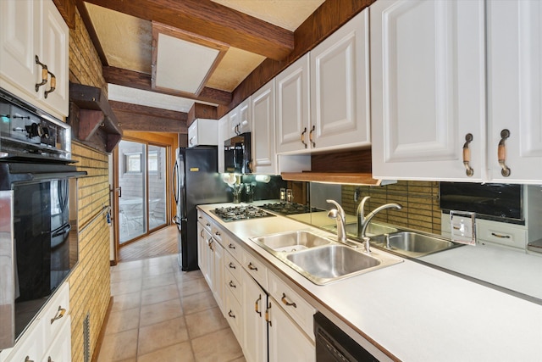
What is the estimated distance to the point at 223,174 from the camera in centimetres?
355

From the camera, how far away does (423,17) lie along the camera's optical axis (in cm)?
93

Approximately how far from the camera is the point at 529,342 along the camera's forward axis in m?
0.70

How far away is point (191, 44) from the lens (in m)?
1.71

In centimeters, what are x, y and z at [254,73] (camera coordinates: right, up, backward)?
(-16, 102, -230)

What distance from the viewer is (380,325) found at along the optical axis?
79cm

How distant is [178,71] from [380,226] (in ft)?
6.79

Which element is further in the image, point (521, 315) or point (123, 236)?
point (123, 236)

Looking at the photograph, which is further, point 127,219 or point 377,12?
point 127,219

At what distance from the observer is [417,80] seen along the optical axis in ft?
3.12

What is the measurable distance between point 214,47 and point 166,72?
2.11ft

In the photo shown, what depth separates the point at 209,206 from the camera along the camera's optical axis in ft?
10.8

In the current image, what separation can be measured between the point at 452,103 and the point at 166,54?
189 cm

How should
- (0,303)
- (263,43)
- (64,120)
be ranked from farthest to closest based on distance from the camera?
1. (263,43)
2. (64,120)
3. (0,303)

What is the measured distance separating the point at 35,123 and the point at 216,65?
1.44 m

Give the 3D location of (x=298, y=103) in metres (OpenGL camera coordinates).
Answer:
(0.19, 0.53, -1.66)

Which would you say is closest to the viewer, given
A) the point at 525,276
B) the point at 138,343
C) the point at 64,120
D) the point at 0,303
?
the point at 0,303

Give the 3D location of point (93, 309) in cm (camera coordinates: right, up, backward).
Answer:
(-134, -97, -183)

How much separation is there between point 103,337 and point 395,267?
2396 millimetres

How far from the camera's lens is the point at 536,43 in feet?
2.20

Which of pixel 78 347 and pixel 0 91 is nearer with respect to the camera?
pixel 0 91

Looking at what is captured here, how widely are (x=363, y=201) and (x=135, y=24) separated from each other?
1.96 m

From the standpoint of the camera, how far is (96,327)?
6.38ft
